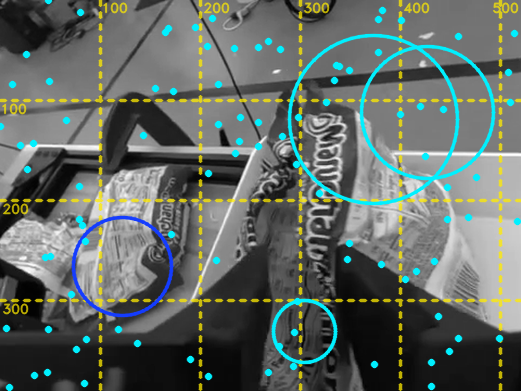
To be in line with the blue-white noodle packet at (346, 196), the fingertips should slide 1.3 cm to the right.
